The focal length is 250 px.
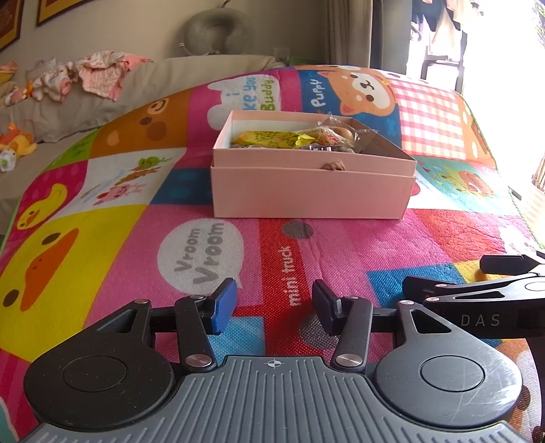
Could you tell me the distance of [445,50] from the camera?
1253 millimetres

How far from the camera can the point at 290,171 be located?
0.214m

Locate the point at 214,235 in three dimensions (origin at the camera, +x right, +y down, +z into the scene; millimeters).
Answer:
(-52, 9, 213)

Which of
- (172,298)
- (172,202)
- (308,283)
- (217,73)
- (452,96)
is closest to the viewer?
(172,298)

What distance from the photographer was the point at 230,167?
0.208 metres

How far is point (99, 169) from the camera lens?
367mm

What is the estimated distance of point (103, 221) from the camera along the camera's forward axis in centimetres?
21.6

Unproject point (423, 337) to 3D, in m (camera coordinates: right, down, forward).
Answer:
(0.046, 0.035, 0.064)

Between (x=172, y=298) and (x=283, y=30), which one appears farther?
(x=283, y=30)

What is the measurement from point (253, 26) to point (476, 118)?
1055 millimetres

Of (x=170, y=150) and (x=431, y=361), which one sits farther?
(x=170, y=150)

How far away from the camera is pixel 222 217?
234 mm

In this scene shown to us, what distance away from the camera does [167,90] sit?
0.892 metres

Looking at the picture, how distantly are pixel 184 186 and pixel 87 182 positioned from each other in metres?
0.242

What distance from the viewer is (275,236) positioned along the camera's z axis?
22.0 centimetres

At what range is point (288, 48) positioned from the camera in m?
1.042

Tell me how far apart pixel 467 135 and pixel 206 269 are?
628 mm

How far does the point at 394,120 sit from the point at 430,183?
0.513 feet

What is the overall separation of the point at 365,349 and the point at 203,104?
1.446 ft

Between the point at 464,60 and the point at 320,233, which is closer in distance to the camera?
the point at 320,233

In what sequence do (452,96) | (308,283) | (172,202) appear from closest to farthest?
1. (308,283)
2. (172,202)
3. (452,96)

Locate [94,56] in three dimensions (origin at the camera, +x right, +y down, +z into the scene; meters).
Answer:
(-0.836, -0.786, 0.758)

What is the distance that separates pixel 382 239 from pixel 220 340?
0.557ft
